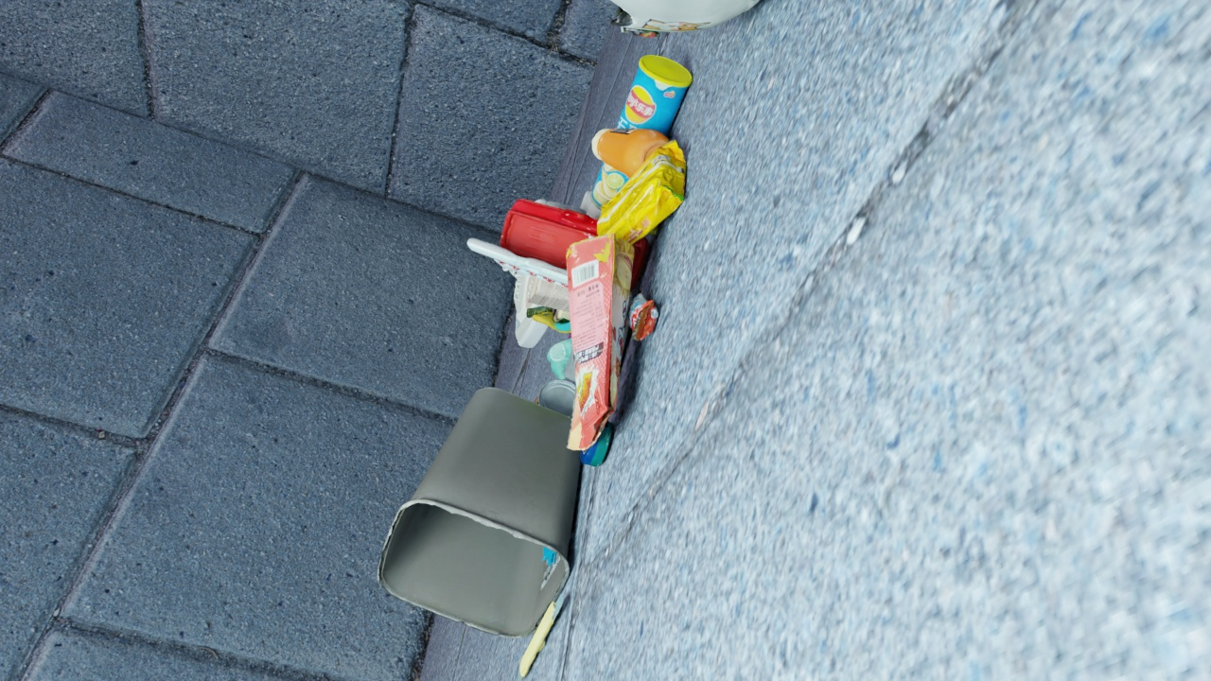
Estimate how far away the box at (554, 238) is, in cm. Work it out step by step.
Edges: (505, 219), (647, 261)
Physical size ≈ 18.0 cm
Size in pixels = √((647 - 505)² + (261 - 219)²) = 148 px
Focal length ≈ 870 px
Distance from the camera = focal length × physical size / size in pixels = 870 × 18.0 / 148 = 105.8 cm
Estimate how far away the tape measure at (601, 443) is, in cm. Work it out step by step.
Edges: (614, 426), (582, 463)
Physical size ≈ 5.3 cm
Size in pixels = √((614 - 582)² + (463 - 426)²) = 49 px
Distance from the camera = focal length × physical size / size in pixels = 870 × 5.3 / 49 = 94.1 cm
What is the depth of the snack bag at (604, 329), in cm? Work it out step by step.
Edges: (593, 237), (593, 444)
Physical size ≈ 21.3 cm
Size in pixels = 444 - 237 = 207 px
Distance from the camera = focal length × physical size / size in pixels = 870 × 21.3 / 207 = 89.5 cm
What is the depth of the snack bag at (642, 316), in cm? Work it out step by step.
Edges: (643, 295), (634, 339)
Physical size ≈ 4.7 cm
Size in pixels = √((643 - 634)² + (339 - 295)²) = 45 px
Distance from the camera = focal length × physical size / size in pixels = 870 × 4.7 / 45 = 90.9 cm
